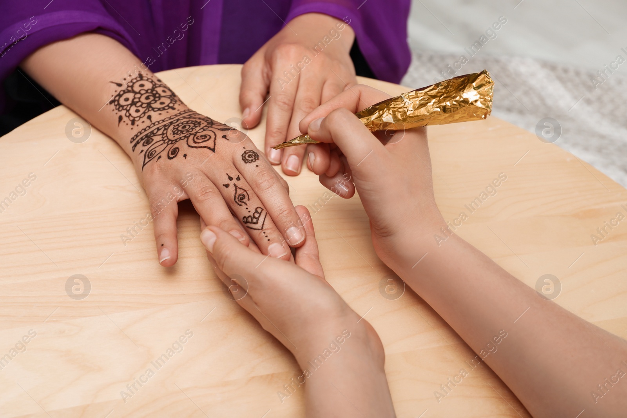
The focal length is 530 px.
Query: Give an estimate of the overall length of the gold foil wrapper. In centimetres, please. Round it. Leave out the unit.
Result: 16
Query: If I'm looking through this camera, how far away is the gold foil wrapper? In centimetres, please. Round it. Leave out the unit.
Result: 37
